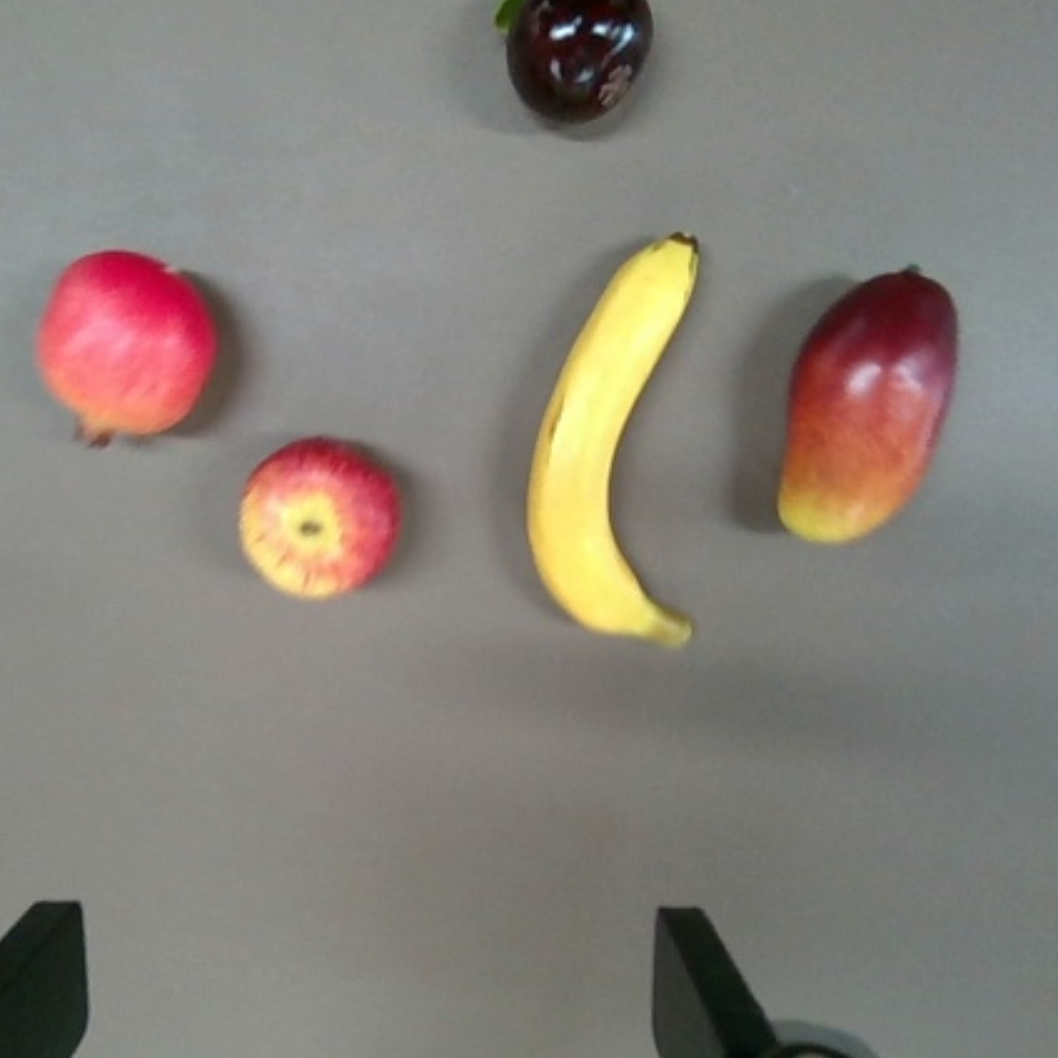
Which sits closer to the frame's left border: the apple at (x=318, y=512) or the banana at (x=585, y=570)?

the apple

If this picture were projected onto a translucent screen, which side would the apple at (x=318, y=512) be on for someone watching from behind it: right or left?

right

